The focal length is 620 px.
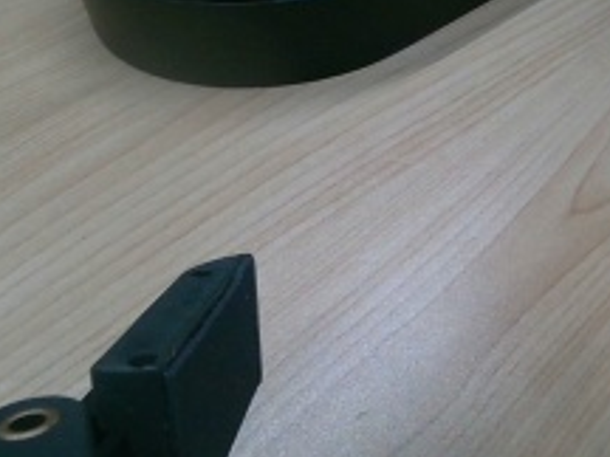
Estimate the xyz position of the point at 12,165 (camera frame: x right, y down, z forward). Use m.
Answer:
(-0.089, -0.019, 0.206)

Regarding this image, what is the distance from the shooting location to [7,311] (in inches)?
6.49

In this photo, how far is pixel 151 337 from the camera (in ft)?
0.25

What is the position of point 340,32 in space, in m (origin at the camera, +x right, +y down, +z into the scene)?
(0.013, -0.066, 0.212)

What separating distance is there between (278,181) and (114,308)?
5.9 cm

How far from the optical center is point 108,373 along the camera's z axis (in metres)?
0.07

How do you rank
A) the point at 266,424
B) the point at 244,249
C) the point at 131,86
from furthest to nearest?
the point at 131,86
the point at 244,249
the point at 266,424

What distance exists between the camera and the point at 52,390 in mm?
147

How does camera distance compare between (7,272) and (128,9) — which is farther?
(128,9)

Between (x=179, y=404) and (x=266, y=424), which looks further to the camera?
(x=266, y=424)

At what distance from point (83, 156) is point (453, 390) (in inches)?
5.41

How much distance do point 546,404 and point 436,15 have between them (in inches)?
6.24

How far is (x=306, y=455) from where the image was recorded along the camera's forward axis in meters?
0.13

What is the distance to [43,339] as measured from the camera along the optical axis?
0.16 m

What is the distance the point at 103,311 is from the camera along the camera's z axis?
0.529 ft

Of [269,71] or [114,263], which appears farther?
[269,71]

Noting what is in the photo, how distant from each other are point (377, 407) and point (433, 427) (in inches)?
0.52

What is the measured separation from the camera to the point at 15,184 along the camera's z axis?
0.652 ft

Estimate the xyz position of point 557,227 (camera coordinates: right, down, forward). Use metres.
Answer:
(0.070, -0.001, 0.162)

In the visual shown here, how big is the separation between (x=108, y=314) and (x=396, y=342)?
0.237 feet

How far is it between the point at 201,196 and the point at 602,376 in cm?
12.1

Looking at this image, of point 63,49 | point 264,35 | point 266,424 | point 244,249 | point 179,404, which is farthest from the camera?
point 63,49

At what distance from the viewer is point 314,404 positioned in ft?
0.45
